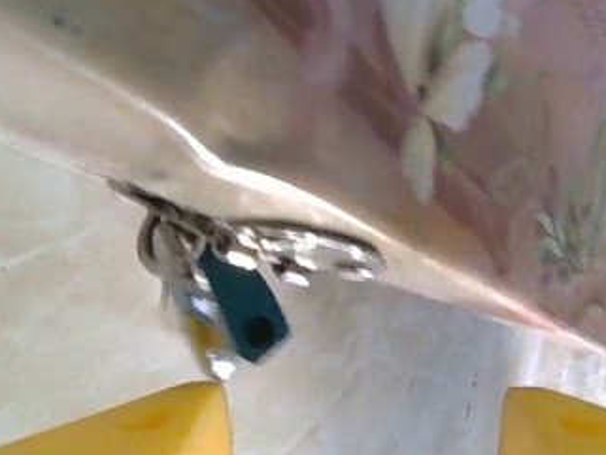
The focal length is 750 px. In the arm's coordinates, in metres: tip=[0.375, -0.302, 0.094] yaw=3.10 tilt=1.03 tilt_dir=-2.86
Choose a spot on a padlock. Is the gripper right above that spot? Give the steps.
Padlock: pixel (236, 308)
Spot straight below the gripper: (216, 370)
Gap right in the image ≈ 0.001 m
Gap up in the image ≈ 0.009 m
Image right, in the arm's axes = (cos(yaw), sin(yaw)) = (cos(3.10), sin(3.10)) = (-0.999, 0.042)
Image up, in the arm's axes = (-sin(yaw), cos(yaw)) = (-0.042, -0.999)
Move = gap right × image right + gap up × image up = 0.001 × (-0.999, 0.042) + 0.009 × (-0.042, -0.999) = (-0.001, -0.009) m
Target = tip + move = (0.375, -0.302) + (-0.001, -0.009) = (0.374, -0.311) m
Length of the move = √((-0.001)² + (-0.009)²) = 0.009 m
Lined up (within 0.02 m)? 0.009 < 0.02, so yes
